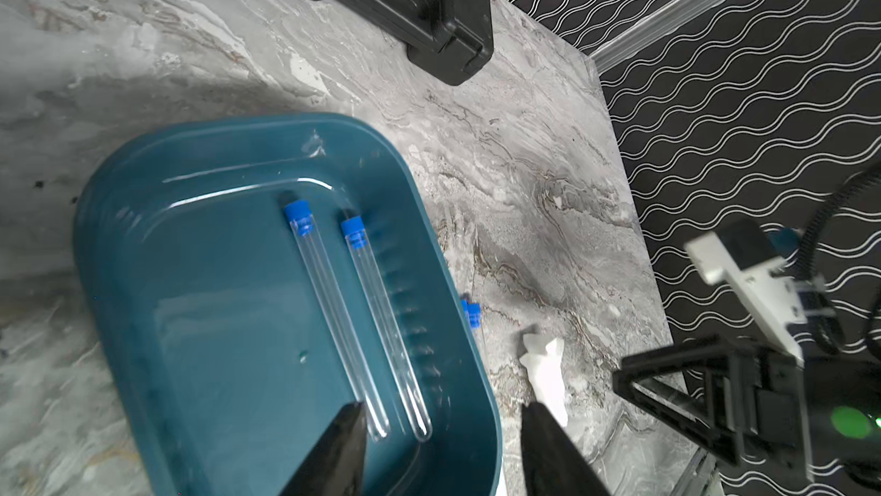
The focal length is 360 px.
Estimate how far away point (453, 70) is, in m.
0.37
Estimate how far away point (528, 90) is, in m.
0.53
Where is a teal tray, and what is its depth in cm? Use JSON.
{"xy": [224, 362], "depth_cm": 19.8}
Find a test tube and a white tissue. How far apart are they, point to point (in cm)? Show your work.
Test tube: at (300, 214), depth ~ 23.9 cm
White tissue: at (542, 359), depth ~ 35.8 cm
Gap across the image ~ 23.4 cm
Depth gap = 35.8 - 23.9 = 11.9 cm
Total distance = sqrt(gap across the image**2 + depth gap**2) = sqrt(23.4**2 + 11.9**2) = 26.3 cm
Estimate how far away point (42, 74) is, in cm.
18.0
